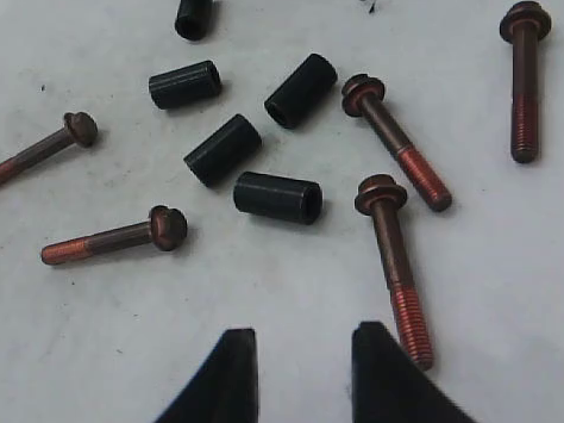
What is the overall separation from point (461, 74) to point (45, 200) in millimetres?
216

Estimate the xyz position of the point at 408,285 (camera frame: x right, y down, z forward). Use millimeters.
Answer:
(45, 26, 203)

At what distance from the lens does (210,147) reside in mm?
265

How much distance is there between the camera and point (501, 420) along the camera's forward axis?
0.584 ft

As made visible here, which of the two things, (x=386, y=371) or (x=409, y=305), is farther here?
(x=409, y=305)

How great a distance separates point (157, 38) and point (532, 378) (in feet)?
0.923

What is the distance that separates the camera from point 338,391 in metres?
0.200

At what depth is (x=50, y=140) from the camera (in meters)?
0.316

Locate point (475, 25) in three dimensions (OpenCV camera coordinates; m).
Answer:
(0.091, -0.087, 0.272)

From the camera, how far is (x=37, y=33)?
0.410 meters

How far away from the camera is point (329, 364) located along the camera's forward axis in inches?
8.13

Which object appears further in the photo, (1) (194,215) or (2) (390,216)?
(1) (194,215)

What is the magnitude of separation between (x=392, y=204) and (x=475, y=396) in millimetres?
75

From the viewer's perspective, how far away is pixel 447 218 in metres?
0.222

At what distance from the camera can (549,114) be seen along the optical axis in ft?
0.759

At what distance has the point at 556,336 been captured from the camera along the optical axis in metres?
0.185

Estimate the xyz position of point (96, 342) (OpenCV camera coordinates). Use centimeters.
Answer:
(-7.7, 5.5, 24.7)

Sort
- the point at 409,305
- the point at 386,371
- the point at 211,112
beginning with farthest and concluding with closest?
the point at 211,112
the point at 409,305
the point at 386,371

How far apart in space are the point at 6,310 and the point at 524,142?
0.777 ft

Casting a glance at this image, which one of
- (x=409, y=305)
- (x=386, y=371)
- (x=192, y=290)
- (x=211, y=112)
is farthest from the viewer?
(x=211, y=112)

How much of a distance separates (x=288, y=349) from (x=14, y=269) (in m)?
0.152

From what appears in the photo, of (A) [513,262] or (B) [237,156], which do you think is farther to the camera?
(B) [237,156]

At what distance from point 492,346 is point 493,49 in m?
0.139
